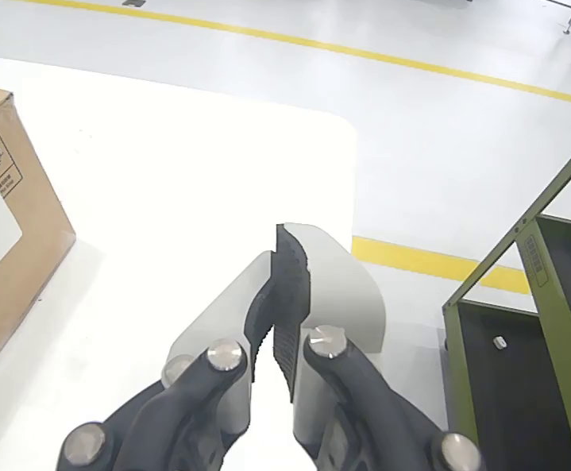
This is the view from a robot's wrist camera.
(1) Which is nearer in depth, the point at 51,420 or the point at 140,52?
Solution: point at 51,420
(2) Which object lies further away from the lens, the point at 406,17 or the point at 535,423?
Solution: point at 406,17
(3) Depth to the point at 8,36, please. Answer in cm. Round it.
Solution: 161
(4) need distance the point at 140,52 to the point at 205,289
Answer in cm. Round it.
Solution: 161
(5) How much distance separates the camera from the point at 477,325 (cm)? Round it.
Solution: 83
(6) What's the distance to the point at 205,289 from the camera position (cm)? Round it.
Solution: 32
